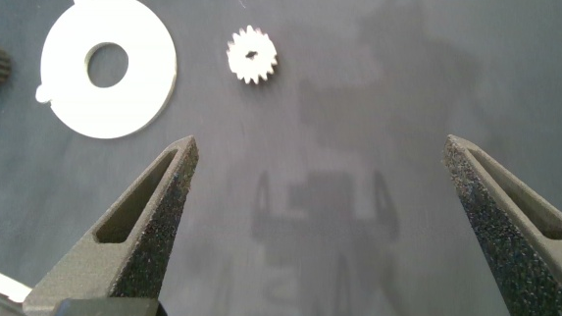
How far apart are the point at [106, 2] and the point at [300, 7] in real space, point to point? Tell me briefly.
I'd say 7.5 inches.
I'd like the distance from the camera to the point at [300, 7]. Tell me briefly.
Roughly 11.9 inches.
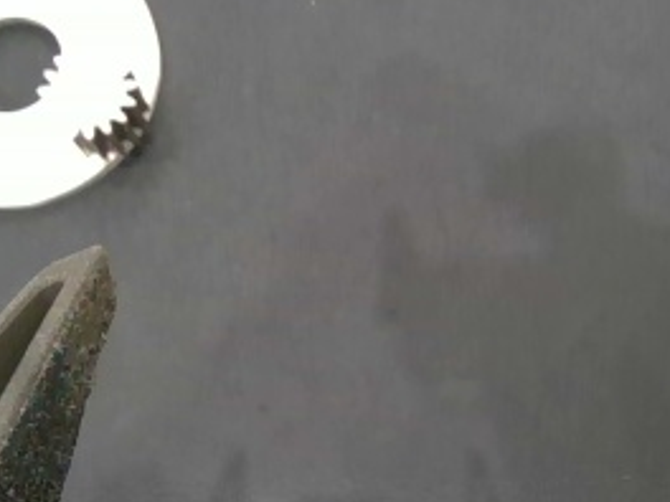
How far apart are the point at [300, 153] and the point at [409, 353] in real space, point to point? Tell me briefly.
I'd say 4.2 inches.
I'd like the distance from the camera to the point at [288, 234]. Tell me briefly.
Roughly 14.9 inches.
